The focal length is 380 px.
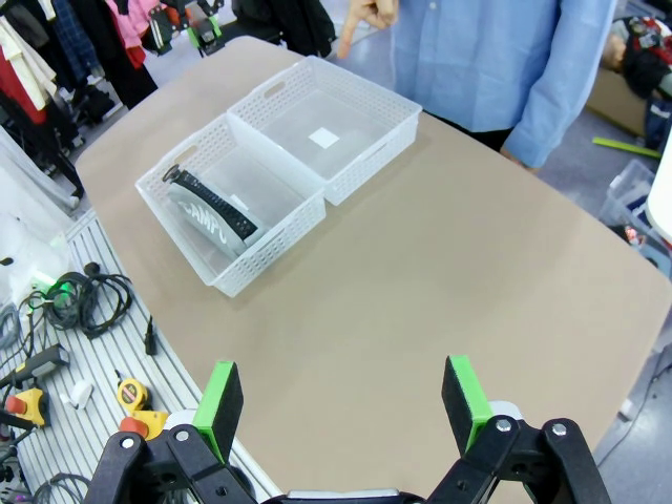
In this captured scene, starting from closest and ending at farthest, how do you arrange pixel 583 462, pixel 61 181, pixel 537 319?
pixel 583 462 < pixel 537 319 < pixel 61 181

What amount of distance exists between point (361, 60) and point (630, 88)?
170.5 cm

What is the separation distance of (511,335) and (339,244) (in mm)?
277

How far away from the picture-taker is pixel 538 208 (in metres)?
0.535

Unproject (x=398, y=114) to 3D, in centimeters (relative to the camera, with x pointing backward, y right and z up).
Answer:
(-62.0, 10.6, 24.9)

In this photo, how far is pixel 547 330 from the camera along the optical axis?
0.449 metres

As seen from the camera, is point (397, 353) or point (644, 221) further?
point (644, 221)

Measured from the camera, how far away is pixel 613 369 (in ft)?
1.322

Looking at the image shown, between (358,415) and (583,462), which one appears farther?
(358,415)

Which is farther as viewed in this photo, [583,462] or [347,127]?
[347,127]

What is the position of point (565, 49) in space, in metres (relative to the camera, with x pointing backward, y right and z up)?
(-0.446, 0.350, 0.321)

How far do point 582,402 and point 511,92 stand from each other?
1.678 feet

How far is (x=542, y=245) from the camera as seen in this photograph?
506mm

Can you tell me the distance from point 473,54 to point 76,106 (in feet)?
11.007

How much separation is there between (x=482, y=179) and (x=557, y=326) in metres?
0.261

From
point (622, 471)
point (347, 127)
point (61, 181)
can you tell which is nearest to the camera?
point (347, 127)

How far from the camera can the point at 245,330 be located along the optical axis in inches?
20.64

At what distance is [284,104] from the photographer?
2.382 feet

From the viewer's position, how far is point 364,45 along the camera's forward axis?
7.899 ft

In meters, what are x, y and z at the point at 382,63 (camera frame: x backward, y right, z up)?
(-2.268, 0.302, 1.285)

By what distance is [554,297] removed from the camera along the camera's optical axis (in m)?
0.467

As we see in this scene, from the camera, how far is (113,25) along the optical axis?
4.563 ft

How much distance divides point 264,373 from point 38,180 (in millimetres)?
2202
